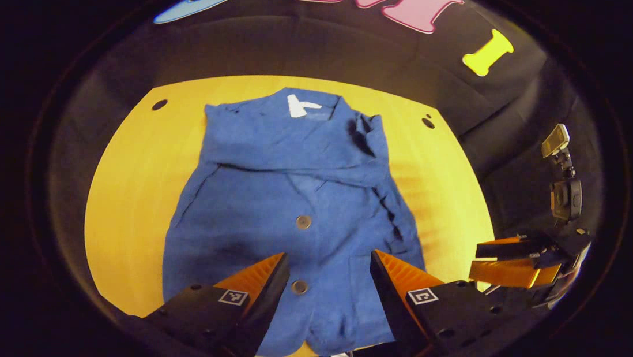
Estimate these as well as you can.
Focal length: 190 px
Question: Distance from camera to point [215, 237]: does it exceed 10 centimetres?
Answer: Yes

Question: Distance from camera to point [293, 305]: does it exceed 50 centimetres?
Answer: No

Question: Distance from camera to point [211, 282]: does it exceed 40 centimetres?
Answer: No

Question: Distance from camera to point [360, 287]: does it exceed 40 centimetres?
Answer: No

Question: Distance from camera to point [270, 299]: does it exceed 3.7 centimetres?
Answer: Yes

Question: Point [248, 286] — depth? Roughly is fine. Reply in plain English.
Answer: Relative to the camera, point [248, 286] sits at a depth of 3 inches.

